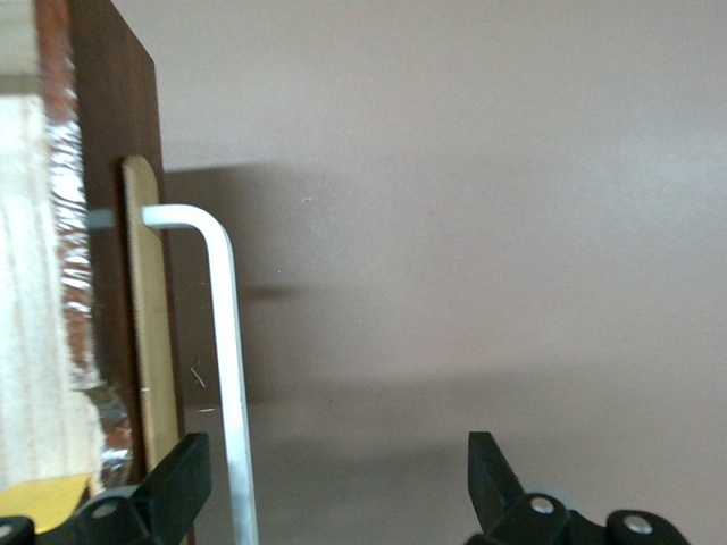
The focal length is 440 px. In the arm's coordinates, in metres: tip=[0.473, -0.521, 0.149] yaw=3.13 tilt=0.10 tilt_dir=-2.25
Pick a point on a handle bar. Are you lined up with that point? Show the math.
Handle bar: pixel (227, 375)
Spot straight below the gripper: (340, 360)
Error right in the image ≈ -0.037 m
Error up in the image ≈ 0.031 m (as if seen from straight overhead; perspective puts the point's pixel below the landing spot)
Image right, in the arm's axes = (cos(yaw), sin(yaw)) = (cos(3.13), sin(3.13)) = (-1.000, 0.012)
Image up, in the arm's axes = (-sin(yaw), cos(yaw)) = (-0.012, -1.000)
Move = error right × image right + error up × image up = -0.037 × (-1.000, 0.012) + 0.031 × (-0.012, -1.000) = (0.037, -0.031) m
Target = tip + move = (0.473, -0.521) + (0.037, -0.031) = (0.510, -0.552) m
Distance to move = √(0.037² + (-0.031)²) = 0.048 m
Lined up (within 0.02 m)? 0.048 ≥ 0.02, so no
